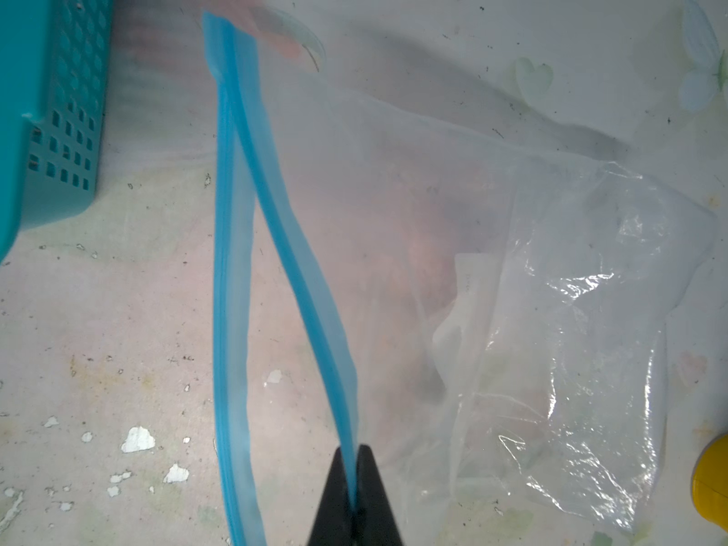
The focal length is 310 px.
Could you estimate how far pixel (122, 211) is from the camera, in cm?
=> 19.4 cm or so.
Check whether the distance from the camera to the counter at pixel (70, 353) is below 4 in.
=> No
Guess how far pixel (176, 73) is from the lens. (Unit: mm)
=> Pixel (176, 73) sits about 197 mm away.
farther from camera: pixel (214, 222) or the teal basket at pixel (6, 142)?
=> Pixel (214, 222).
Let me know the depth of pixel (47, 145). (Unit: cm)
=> About 13.2 cm.
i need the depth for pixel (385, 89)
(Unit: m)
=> That's 0.228 m.
